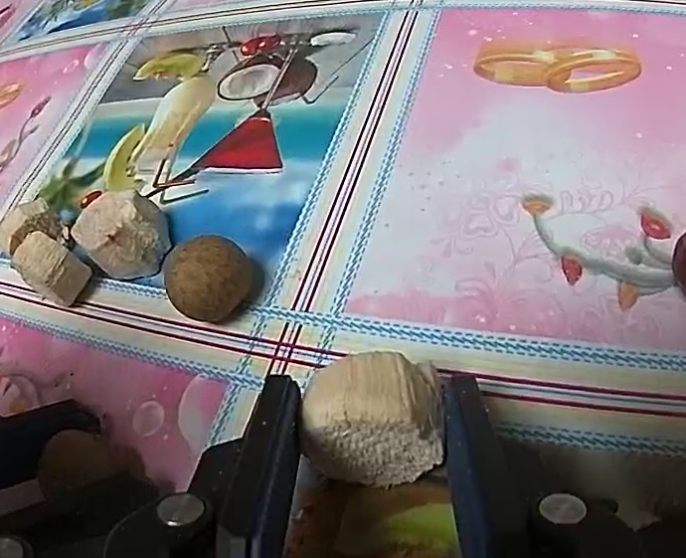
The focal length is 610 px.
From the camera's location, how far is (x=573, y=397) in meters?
0.123

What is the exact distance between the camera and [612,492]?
0.109m

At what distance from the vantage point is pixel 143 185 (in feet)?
0.668

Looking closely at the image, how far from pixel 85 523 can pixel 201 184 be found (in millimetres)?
115

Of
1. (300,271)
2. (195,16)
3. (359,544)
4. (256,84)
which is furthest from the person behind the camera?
(195,16)

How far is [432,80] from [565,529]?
152 mm

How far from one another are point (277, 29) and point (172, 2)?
0.288ft

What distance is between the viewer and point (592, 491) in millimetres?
111

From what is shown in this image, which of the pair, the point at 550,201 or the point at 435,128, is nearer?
the point at 550,201

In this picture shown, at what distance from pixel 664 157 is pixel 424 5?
0.113 metres

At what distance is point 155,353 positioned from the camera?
16.1 cm

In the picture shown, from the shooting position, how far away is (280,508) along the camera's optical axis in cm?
9.2

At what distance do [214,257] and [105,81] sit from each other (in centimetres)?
15.3

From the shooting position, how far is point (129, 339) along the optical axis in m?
0.167

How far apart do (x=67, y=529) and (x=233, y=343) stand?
65mm

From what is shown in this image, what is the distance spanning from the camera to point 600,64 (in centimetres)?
17.2

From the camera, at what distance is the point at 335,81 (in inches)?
8.00

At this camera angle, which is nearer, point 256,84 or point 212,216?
point 212,216

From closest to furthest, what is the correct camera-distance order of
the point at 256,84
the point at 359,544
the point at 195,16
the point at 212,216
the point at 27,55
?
the point at 359,544
the point at 212,216
the point at 256,84
the point at 195,16
the point at 27,55

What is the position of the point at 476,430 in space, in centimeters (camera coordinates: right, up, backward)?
(2.2, -2.6, -10.0)

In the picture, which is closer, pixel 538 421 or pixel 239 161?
pixel 538 421

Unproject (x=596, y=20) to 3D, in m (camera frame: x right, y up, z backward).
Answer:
(0.087, 0.088, -0.185)

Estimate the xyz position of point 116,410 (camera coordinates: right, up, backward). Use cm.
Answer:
(-6.1, -3.6, -15.5)
